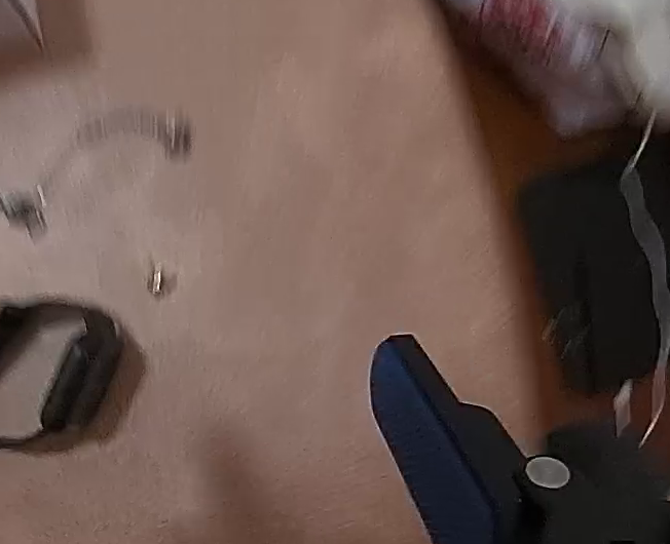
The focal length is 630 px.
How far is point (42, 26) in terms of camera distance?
0.782 feet

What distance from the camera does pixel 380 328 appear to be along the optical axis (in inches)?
9.53

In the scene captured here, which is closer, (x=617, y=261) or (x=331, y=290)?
(x=331, y=290)

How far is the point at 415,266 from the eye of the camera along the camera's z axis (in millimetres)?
247

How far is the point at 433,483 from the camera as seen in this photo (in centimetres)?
9.4

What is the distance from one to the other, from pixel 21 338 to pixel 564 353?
24.28 inches

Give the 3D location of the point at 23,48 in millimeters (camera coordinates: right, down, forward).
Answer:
(-131, -94, 233)

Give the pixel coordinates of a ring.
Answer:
(164, 279)

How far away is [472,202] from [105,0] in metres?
0.178

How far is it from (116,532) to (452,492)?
6.99 inches

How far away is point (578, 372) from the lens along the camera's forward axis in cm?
69.7

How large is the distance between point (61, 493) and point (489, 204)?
20.3cm

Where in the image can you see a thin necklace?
(123,136)

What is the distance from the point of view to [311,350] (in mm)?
238

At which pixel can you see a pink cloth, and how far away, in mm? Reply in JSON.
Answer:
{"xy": [277, 115], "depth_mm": 247}

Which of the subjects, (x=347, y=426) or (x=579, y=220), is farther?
(x=579, y=220)

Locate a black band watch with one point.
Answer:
(62, 372)

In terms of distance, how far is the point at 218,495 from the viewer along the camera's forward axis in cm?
22.7

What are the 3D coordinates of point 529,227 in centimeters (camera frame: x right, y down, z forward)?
(22.7, -4.4, 70.9)

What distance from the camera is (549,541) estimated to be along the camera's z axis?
2.83 inches
